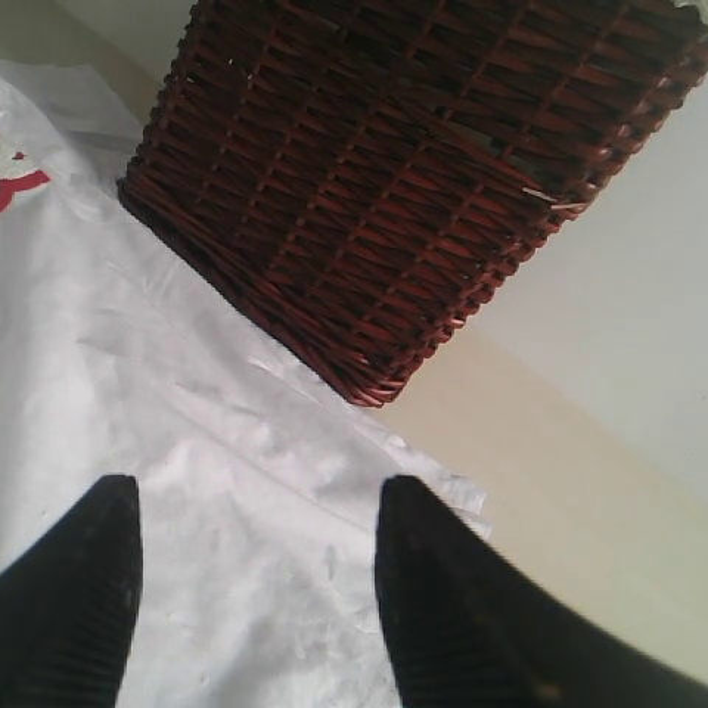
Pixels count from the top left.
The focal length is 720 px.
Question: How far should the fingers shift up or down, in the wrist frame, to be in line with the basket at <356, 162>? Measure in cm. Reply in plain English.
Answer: Moving 0.7 centimetres up aligns it.

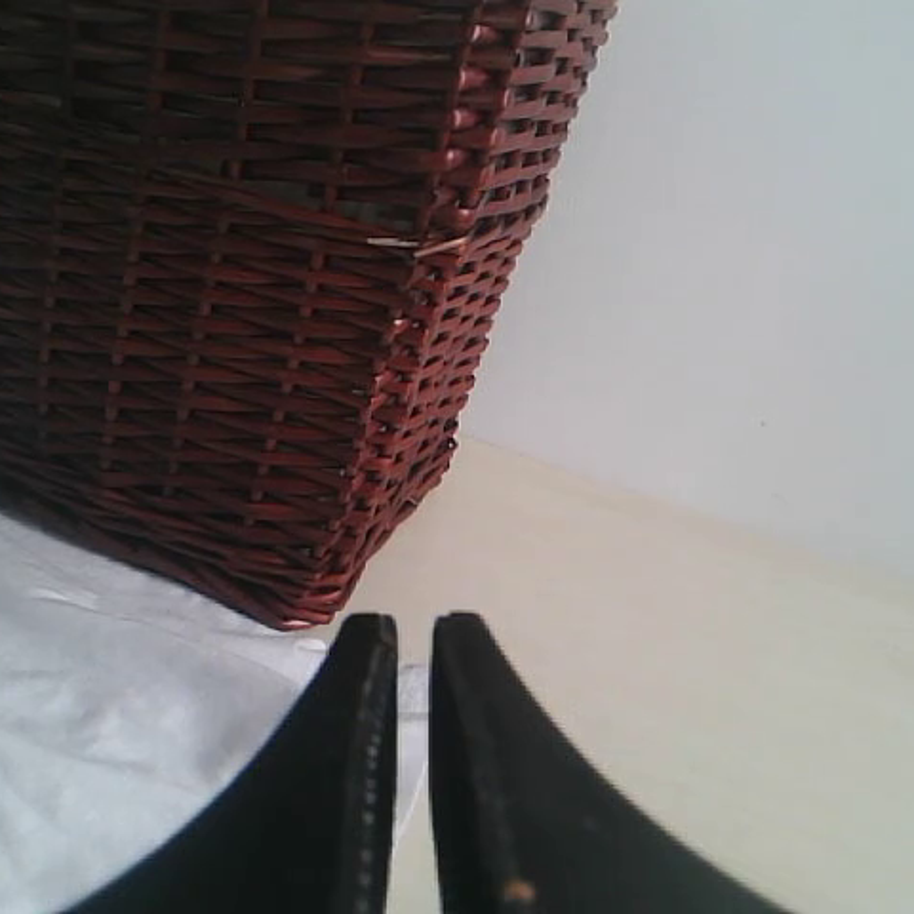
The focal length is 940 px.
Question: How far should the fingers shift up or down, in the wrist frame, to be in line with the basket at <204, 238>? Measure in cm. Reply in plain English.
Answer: Moving 0.6 centimetres up aligns it.

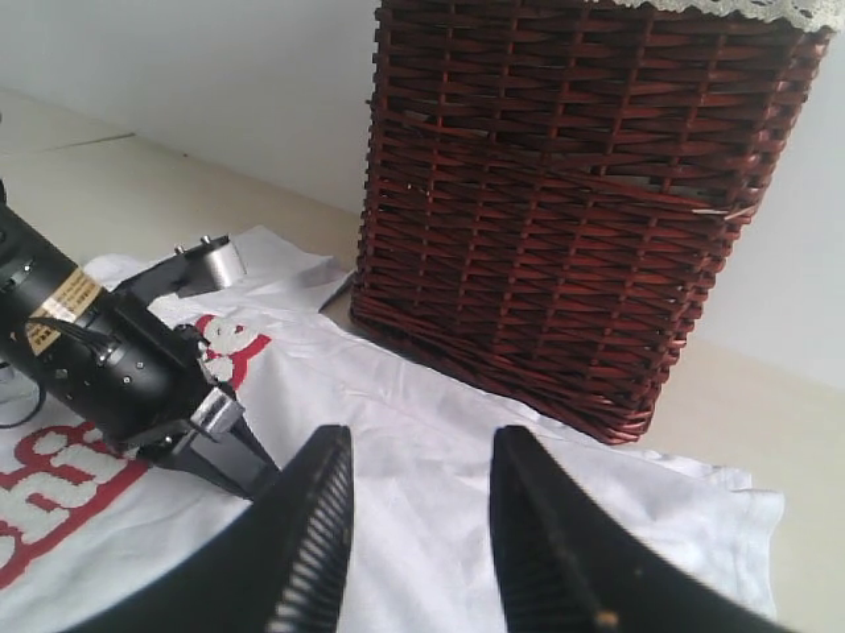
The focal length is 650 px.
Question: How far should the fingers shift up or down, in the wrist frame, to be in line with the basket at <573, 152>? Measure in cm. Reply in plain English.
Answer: Moving 0.8 centimetres up aligns it.

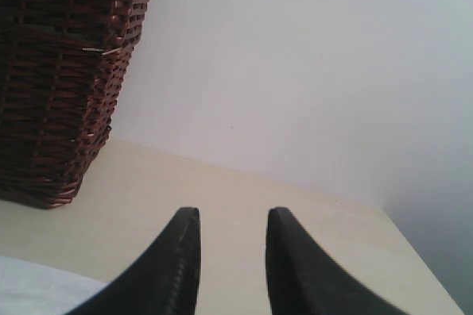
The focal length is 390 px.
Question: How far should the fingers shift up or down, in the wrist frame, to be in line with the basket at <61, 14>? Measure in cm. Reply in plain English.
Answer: Moving 4.0 centimetres up aligns it.

